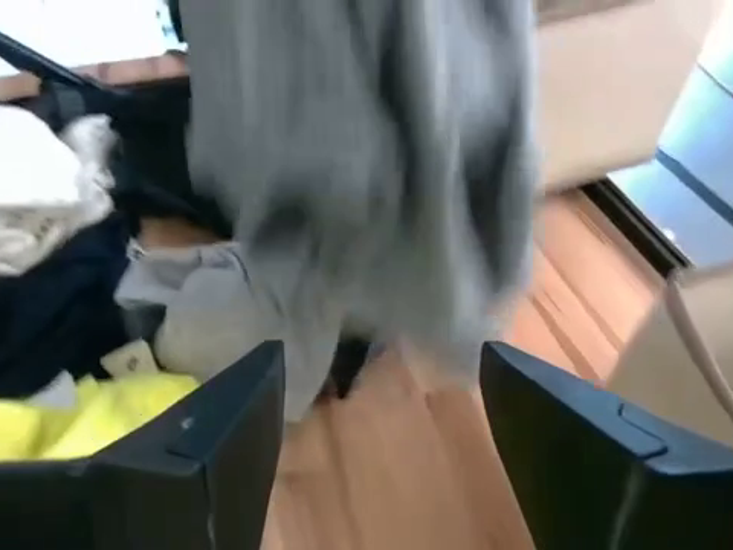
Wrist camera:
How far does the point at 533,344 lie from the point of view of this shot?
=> 0.440 m
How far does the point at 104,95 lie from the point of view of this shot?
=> 0.570 m
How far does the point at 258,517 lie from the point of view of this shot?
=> 0.084 m
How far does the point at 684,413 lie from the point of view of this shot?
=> 0.224 m
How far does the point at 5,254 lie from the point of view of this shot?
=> 0.414 m
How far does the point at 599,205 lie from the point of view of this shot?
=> 0.559 m
